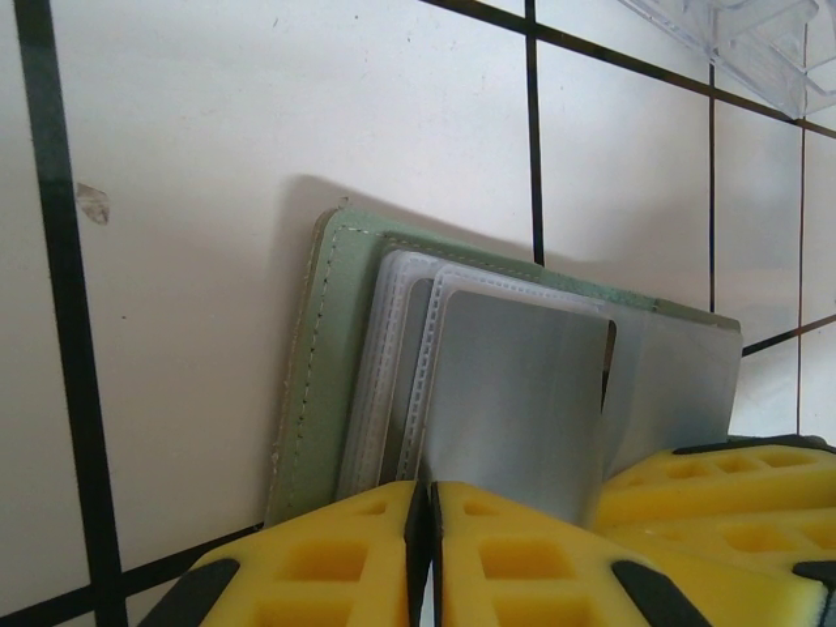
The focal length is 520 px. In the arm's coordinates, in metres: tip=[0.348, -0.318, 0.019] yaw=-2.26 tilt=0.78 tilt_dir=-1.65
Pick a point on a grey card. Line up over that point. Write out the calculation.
Grey card: at (515, 430)
Going straight down, the gripper lands at: (381, 483)
Offset right in the image ≈ 0.022 m
Offset up in the image ≈ 0.011 m
Image right, in the arm's axes = (cos(yaw), sin(yaw)) = (cos(-2.26), sin(-2.26)) = (-0.636, -0.772)
Image up, in the arm's axes = (-sin(yaw), cos(yaw)) = (0.772, -0.636)
Move = offset right × image right + offset up × image up = 0.022 × (-0.636, -0.772) + 0.011 × (0.772, -0.636) = (-0.005, -0.024) m
Goal = tip + move = (0.348, -0.318) + (-0.005, -0.024) = (0.343, -0.342) m
Distance to move = √((-0.005)² + (-0.024)²) = 0.025 m
Already lined up (within 0.02 m)? 0.025 ≥ 0.02, so no
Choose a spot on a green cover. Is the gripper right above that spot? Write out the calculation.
Green cover: at (353, 241)
Going straight down, the gripper lands at: (381, 483)
Offset right in the image ≈ -0.012 m
Offset up in the image ≈ 0.047 m
Image right, in the arm's axes = (cos(yaw), sin(yaw)) = (cos(-2.26), sin(-2.26)) = (-0.636, -0.772)
Image up, in the arm's axes = (-sin(yaw), cos(yaw)) = (0.772, -0.636)
Move = offset right × image right + offset up × image up = -0.012 × (-0.636, -0.772) + 0.047 × (0.772, -0.636) = (0.044, -0.021) m
Goal = tip + move = (0.348, -0.318) + (0.044, -0.021) = (0.392, -0.339) m
Distance to move = √(0.044² + (-0.021)²) = 0.049 m
Lined up (within 0.02 m)? 0.049 ≥ 0.02, so no
